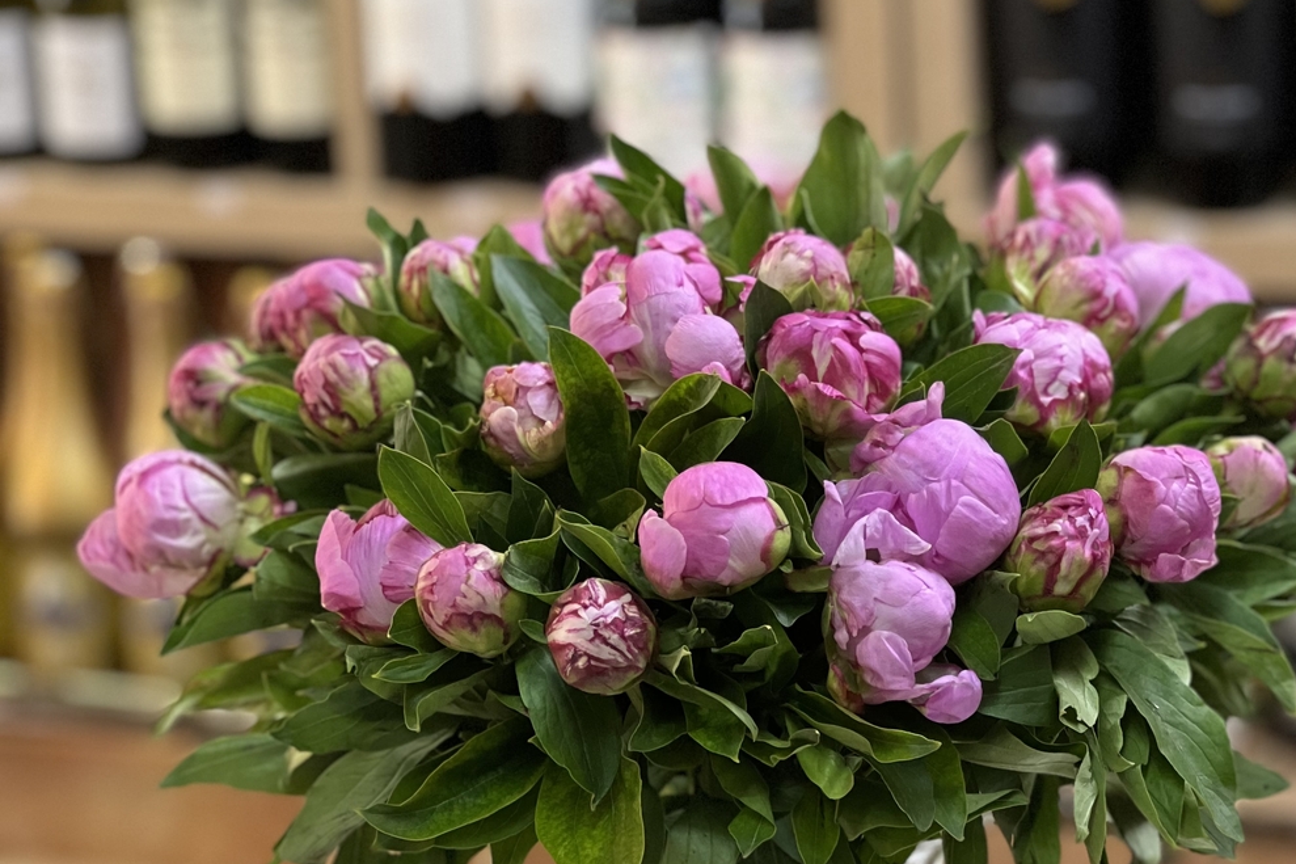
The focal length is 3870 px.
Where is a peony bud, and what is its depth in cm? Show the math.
Position in the image: (925, 505)
Edge pixels: (813, 529), (1014, 487)
Span in the image = √((1014 - 813)² + (529 - 487)²) = 205 px
Real span ≈ 6.7 cm
Depth = focal length · real span / span in the image = 3870 · 6.7 / 205 = 126.5 cm
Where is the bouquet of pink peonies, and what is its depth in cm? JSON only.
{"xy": [751, 552], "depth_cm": 123.1}
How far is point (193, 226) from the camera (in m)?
2.704
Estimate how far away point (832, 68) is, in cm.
250.9
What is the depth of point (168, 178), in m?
2.744
